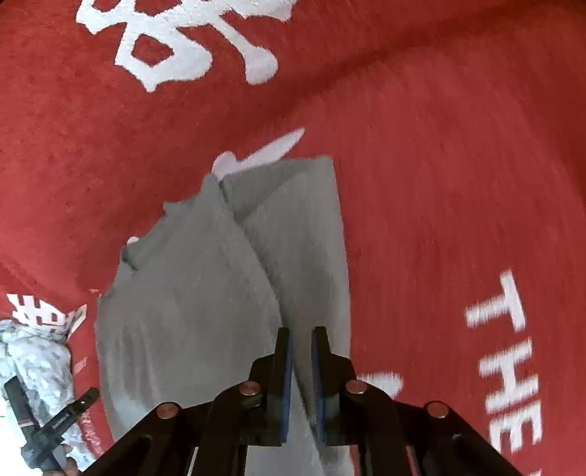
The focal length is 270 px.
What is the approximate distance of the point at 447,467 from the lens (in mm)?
39

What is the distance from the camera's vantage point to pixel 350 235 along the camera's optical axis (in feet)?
0.505

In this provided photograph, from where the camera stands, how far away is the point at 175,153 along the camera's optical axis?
0.745ft

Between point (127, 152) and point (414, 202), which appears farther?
point (127, 152)

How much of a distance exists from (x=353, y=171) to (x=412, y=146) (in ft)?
0.138

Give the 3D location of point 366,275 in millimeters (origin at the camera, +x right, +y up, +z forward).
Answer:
(40, -20, 142)

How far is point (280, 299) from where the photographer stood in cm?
16.3

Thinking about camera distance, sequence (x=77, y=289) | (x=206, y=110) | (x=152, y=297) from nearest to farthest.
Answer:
(x=206, y=110) → (x=152, y=297) → (x=77, y=289)

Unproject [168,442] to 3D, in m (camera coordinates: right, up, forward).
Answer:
(-0.034, -0.054, 0.050)

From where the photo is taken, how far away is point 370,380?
0.123 m

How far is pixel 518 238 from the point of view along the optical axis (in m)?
0.102

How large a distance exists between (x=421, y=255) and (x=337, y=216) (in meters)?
0.055

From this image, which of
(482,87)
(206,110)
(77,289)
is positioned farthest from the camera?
(77,289)

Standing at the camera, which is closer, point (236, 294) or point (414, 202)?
point (414, 202)

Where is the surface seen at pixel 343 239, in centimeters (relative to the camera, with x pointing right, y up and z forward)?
(3.0, -0.1, 15.5)

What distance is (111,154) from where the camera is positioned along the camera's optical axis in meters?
0.196

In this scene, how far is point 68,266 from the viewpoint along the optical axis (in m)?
0.327

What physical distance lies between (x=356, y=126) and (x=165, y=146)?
0.164 meters

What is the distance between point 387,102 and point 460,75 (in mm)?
65

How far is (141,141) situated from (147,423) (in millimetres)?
219

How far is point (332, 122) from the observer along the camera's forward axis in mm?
185

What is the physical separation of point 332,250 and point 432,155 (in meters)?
0.085

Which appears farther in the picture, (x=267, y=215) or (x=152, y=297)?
(x=152, y=297)
